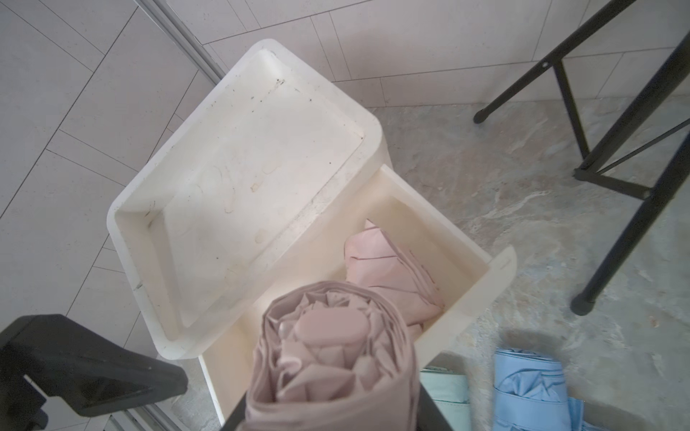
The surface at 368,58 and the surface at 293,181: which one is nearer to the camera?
surface at 293,181
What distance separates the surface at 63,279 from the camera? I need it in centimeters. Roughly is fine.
45
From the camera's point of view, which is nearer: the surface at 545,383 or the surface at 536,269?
surface at 545,383
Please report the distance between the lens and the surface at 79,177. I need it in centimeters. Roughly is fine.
44
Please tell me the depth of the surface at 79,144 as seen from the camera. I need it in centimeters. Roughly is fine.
44
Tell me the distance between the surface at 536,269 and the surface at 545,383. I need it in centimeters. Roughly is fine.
14
